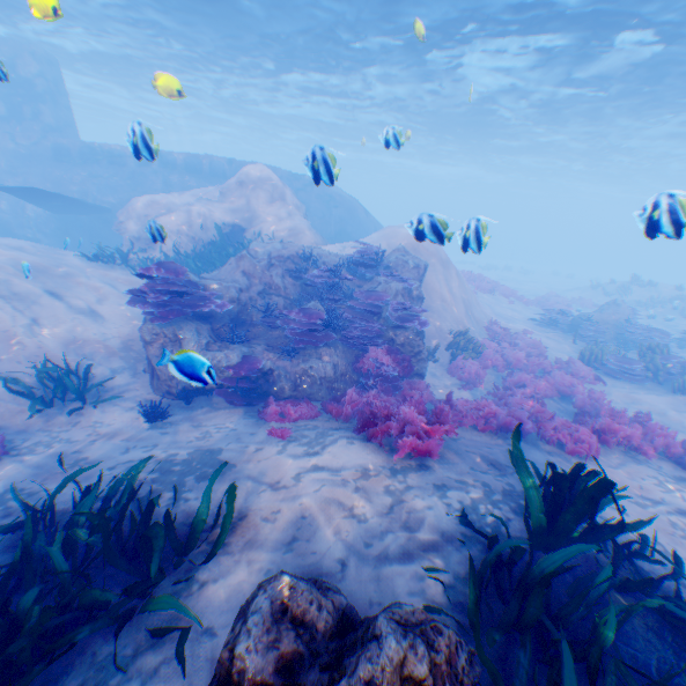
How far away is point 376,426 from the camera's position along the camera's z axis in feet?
19.6

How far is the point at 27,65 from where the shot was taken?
1956cm

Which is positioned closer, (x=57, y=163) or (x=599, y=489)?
(x=599, y=489)

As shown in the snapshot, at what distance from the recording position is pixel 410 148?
4323cm

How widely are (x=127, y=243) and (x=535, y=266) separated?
204 feet

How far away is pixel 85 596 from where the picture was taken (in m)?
2.92

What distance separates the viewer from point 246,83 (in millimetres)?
26939

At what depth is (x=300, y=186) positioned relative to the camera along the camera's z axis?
2336 centimetres

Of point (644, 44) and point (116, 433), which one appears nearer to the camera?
point (116, 433)

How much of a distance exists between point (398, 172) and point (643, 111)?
46.4m

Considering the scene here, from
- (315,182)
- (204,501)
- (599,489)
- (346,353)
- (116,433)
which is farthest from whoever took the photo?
(346,353)

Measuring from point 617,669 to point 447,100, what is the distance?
3014cm

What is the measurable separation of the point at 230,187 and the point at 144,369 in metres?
10.3

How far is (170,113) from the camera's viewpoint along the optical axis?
40.2 m

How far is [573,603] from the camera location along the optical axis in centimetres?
317

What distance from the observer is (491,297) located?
71.5ft

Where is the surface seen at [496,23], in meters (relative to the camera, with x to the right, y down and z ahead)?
(6.50, -13.52, 15.32)

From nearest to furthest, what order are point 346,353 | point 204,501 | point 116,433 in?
1. point 204,501
2. point 116,433
3. point 346,353

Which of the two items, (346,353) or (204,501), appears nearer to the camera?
(204,501)

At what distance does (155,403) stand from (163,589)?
4638 millimetres

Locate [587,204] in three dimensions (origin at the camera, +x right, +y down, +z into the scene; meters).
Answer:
(52.29, -29.85, 78.86)

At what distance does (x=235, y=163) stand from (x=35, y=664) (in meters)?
23.4

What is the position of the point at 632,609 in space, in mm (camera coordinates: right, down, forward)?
(2381, 2188, 3125)
